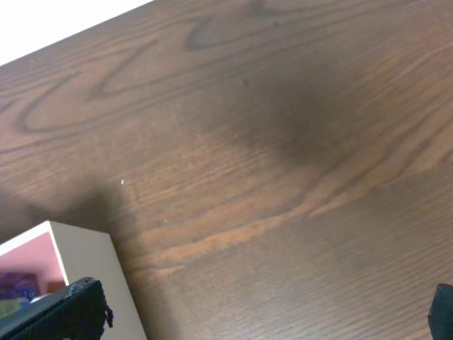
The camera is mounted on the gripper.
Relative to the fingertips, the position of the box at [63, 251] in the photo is higher.
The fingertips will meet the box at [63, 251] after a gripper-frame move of 0.17 m left, 0.10 m down and 0.16 m forward.
